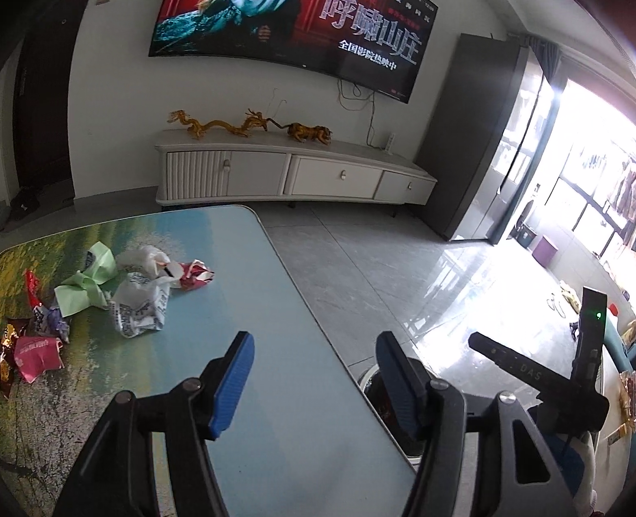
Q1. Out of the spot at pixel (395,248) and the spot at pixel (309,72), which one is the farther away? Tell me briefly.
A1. The more distant is the spot at pixel (395,248).

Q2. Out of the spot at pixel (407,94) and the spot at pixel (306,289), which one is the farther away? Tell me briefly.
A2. The more distant is the spot at pixel (407,94).

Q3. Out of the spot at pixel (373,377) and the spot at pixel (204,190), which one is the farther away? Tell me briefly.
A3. The more distant is the spot at pixel (204,190).

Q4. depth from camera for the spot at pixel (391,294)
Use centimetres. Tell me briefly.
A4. That's 109.9 cm.

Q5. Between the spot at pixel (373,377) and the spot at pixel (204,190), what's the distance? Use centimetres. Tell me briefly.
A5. ~102.0 cm

